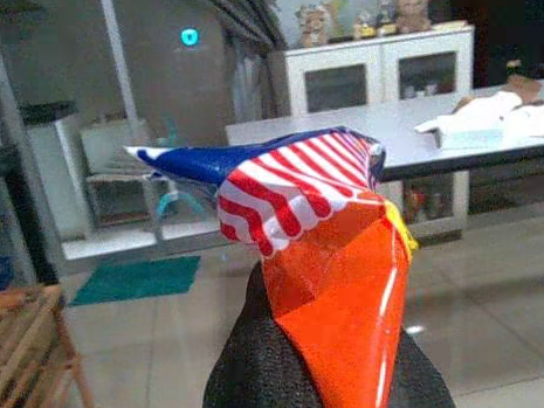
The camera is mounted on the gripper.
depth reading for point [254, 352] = 6.5 centimetres.
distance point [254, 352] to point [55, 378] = 114.9 centimetres.
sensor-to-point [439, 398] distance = 6.2 centimetres.
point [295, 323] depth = 6.7 centimetres.
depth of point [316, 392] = 5.9 centimetres.
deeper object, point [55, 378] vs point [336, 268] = Point [55, 378].
